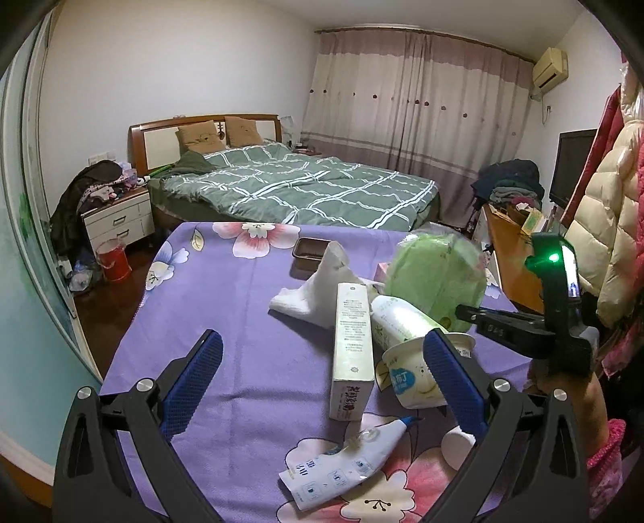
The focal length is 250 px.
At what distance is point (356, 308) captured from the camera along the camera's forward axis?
0.22 metres

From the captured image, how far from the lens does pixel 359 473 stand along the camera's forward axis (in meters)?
0.14

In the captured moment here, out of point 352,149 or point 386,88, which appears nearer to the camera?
point 386,88

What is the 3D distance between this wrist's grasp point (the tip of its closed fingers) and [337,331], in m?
0.07

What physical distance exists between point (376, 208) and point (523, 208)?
4.739 feet

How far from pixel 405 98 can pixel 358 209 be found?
2425 mm

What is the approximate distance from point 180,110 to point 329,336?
2509 millimetres

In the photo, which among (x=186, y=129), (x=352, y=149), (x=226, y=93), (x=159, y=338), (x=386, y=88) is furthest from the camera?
(x=352, y=149)

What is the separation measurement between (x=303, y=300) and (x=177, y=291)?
0.608ft

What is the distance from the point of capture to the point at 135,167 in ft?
5.12

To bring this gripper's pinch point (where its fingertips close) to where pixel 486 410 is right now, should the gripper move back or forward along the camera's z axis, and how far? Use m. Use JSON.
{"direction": "back", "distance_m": 0.075}

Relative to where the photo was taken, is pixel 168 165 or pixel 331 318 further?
pixel 168 165

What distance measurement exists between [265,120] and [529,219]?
294.6 centimetres

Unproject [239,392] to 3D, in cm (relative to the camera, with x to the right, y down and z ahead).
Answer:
(-7.8, 12.4, 20.8)

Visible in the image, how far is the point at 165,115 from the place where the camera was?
1640 mm

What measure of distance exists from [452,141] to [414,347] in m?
3.09

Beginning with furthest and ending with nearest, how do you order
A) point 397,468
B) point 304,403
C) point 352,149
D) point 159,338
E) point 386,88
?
point 352,149, point 386,88, point 159,338, point 304,403, point 397,468

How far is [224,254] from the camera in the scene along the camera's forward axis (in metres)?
0.41

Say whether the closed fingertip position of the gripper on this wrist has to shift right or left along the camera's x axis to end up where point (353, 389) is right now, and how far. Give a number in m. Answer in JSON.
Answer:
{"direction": "right", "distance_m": 0.025}

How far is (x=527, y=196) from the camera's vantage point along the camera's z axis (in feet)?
5.33

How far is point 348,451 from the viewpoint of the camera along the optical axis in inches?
6.13

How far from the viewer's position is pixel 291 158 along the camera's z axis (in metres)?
2.27

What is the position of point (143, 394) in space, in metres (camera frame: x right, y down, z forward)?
(-0.056, 0.041, 0.056)

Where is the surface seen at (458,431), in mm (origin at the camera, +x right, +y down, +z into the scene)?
(116, 139, 148)

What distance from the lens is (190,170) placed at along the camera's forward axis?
1.57 metres

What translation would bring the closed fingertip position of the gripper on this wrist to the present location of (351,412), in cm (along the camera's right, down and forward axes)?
(2.8, 9.2, 5.5)

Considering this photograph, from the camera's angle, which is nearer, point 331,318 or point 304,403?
point 304,403
